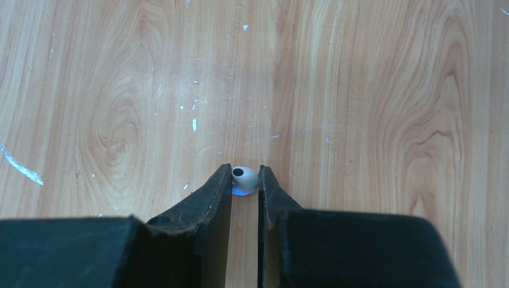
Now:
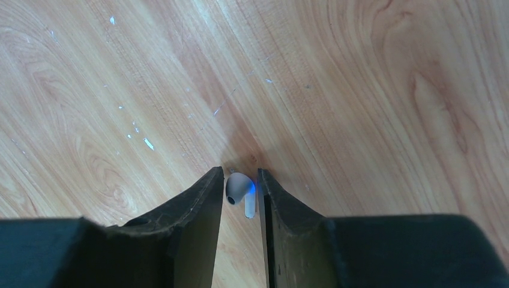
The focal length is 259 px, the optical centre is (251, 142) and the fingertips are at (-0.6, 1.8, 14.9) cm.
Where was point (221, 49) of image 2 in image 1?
[309, 98]
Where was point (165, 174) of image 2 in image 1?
[186, 159]
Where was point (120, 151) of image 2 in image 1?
[160, 113]
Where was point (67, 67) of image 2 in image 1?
[177, 25]
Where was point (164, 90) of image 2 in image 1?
[245, 95]
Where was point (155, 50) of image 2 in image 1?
[260, 65]
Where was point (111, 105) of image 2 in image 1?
[189, 75]
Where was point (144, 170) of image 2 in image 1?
[167, 143]
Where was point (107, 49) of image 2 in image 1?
[223, 39]
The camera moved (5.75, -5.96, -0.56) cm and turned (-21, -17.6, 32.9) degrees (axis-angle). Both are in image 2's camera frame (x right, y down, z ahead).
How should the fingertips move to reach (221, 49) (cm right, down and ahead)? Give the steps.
Same point in image 1: (309, 98)
Lens distortion: small
Corrected for the turn = (309, 98) rotated by (21, 17.6, -32.9) degrees = (339, -80)
Parallax in y = -80 − 49 = -129 px
Pixels from centre = -80 − 142 = -222 px
Depth = (focal length × move down − pixels from centre × move ahead) ÷ parallax = (259 × (-5.96) − (-222) × (-0.56)) ÷ (-129) = (-1543.64 − 124.32) ÷ (-129) = -1667.96 ÷ (-129) = 12.9 cm
Right of the camera = (x − centre x) × depth ÷ focal length = (221 − 251) × 12.9 ÷ 259 = -1.5 cm
Down from the camera = (y − centre y) × depth ÷ focal length = (49 − 142) × 12.9 ÷ 259 = -4.6 cm
From the fingertips = (right, down, depth) − fingertips = (-1.5, -4.6, 12.9) − (-0.6, 1.8, 14.9) = (-0.9, -6.4, -2.0) cm
Between the fingers? no
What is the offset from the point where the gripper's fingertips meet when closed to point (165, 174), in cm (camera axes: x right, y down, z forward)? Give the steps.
Same point in image 1: (186, 159)
Lens distortion: small
Corrected for the turn = (186, 159) rotated by (21, 17.6, -32.9) degrees = (255, 78)
Parallax in y = 78 − 174 = -96 px
Pixels from centre = 78 − 142 = -64 px
Depth = (focal length × move down − pixels from centre × move ahead) ÷ parallax = (259 × (-5.96) − (-64) × (-0.56)) ÷ (-96) = (-1543.64 − 35.84) ÷ (-96) = -1579.48 ÷ (-96) = 16.5 cm
Right of the camera = (x − centre x) × depth ÷ focal length = (165 − 251) × 16.5 ÷ 259 = -5.5 cm
Down from the camera = (y − centre y) × depth ÷ focal length = (174 − 142) × 16.5 ÷ 259 = 2.0 cm
From the fingertips = (right, down, depth) − fingertips = (-5.5, 2.0, 16.5) − (-0.6, 1.8, 14.9) = (-4.9, 0.2, 1.6) cm
Between the fingers? maybe
